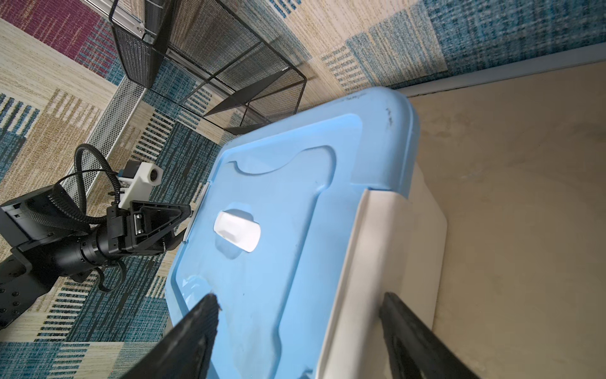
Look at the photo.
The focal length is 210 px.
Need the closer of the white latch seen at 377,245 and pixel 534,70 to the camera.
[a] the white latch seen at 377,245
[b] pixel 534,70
a
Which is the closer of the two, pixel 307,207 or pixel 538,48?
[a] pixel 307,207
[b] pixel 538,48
a
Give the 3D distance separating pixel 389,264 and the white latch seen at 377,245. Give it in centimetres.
0.9 centimeters
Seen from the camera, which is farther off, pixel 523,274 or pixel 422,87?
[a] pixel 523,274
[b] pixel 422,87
b
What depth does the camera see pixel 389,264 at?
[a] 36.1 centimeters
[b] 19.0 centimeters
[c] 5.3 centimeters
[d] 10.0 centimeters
d
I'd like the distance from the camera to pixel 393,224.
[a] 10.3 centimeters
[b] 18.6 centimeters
a
